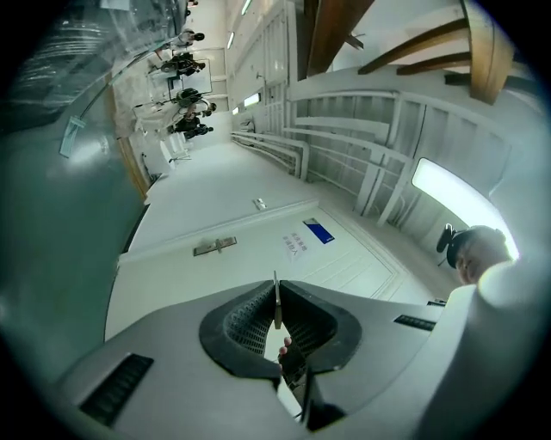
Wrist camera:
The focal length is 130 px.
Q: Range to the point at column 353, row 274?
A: 72.5 cm
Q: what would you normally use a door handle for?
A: it's for opening and closing a door.
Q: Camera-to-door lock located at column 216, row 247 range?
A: 90.7 cm
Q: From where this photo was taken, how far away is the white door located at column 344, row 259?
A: 81.7 cm
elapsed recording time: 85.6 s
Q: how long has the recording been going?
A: it's been going for 85.6 seconds.
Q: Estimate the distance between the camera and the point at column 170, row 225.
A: 108.7 cm
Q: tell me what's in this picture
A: it's a sideways fisheye view past a gripper toward a white door in a room with a green floor, bright lights and some people around.
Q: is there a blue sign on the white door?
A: yes, there's a small blue sign on it.
